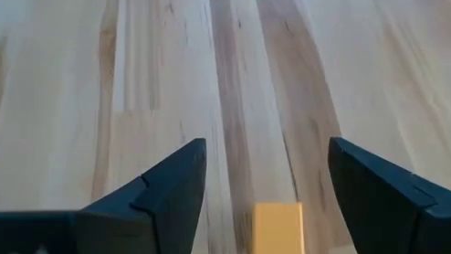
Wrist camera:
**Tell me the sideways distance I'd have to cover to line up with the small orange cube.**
Roughly 0.009 m right.

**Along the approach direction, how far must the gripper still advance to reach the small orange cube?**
About 0.036 m.

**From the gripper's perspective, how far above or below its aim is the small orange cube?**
Estimate: 0.072 m down.

